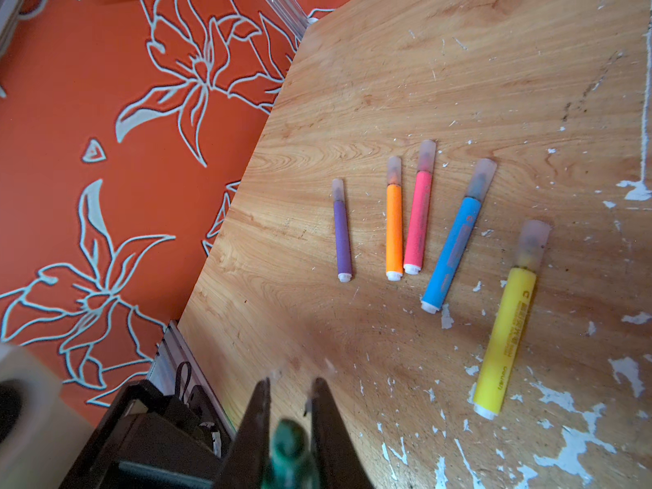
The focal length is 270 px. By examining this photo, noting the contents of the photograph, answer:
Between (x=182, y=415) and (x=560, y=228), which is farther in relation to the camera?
(x=560, y=228)

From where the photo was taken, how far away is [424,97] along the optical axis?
1.118 ft

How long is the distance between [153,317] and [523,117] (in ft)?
2.21

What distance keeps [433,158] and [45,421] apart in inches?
12.79

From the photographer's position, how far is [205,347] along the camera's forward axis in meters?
0.46

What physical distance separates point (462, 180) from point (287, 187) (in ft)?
0.89

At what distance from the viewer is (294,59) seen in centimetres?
62.2

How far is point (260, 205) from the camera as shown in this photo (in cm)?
50.1

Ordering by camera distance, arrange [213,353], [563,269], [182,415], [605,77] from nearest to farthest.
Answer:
[182,415]
[563,269]
[605,77]
[213,353]

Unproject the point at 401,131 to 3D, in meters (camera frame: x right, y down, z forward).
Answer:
(0.089, -0.130, 0.346)

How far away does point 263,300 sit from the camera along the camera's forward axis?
0.41 metres

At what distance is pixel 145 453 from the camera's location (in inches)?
4.29

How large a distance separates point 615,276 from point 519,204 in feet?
0.23

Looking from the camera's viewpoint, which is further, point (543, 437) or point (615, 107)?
point (615, 107)

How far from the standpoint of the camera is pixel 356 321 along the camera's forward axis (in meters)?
0.30

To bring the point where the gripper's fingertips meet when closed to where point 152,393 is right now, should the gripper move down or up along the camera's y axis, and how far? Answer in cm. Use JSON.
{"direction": "down", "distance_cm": 3.0}

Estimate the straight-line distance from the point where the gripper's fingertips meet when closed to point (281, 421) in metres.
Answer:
0.01

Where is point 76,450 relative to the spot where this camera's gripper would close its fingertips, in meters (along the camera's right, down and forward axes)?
(-0.097, 0.037, 0.015)

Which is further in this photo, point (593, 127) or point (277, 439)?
point (593, 127)

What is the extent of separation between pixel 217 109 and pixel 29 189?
1.192 ft

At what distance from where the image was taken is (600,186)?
21.6 centimetres

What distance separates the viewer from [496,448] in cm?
20.2

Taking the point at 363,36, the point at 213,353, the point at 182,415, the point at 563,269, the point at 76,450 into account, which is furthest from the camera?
the point at 363,36

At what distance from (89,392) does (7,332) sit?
181 mm

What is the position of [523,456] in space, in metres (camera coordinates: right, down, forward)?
(0.121, 0.124, 0.194)

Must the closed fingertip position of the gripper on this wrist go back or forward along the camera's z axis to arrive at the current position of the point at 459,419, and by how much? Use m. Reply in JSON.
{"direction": "forward", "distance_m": 0.124}

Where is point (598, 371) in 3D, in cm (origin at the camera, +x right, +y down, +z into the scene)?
(15.9, 7.0, 18.8)
